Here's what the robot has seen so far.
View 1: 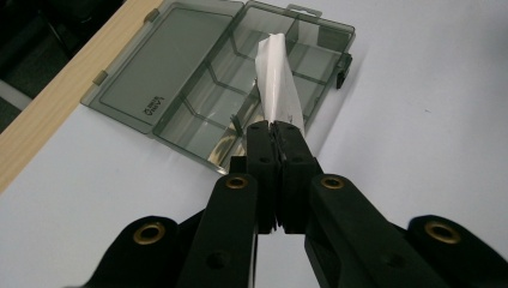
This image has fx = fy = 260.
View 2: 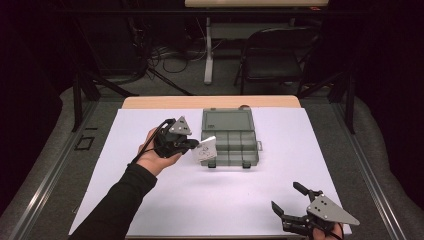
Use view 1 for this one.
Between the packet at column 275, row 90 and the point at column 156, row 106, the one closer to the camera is the packet at column 275, row 90.
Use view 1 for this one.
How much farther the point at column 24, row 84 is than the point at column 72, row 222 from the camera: 100 centimeters.
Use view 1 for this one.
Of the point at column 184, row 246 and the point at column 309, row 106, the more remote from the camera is the point at column 309, row 106.
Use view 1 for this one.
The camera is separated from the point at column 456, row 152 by 24 centimeters.
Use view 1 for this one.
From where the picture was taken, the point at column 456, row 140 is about 25 centimeters away.
